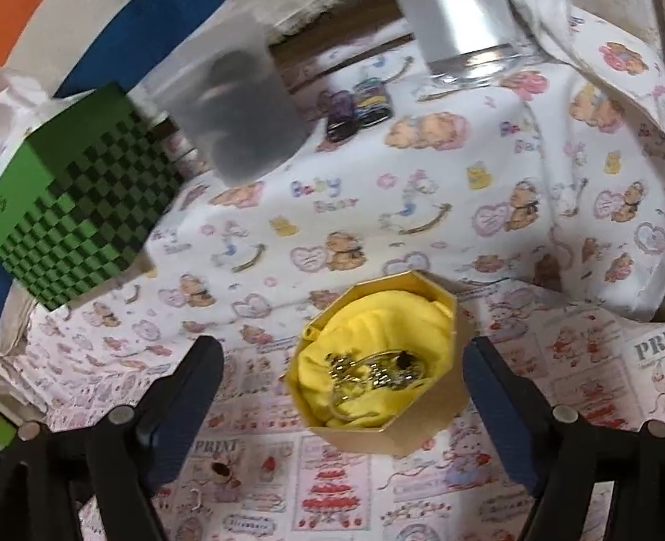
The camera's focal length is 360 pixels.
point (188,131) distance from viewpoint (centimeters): 22.5
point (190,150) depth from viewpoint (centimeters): 32.7
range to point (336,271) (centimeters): 27.1
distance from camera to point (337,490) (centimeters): 20.2
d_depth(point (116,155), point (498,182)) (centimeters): 5.4
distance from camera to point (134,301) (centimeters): 30.9
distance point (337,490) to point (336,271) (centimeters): 15.7
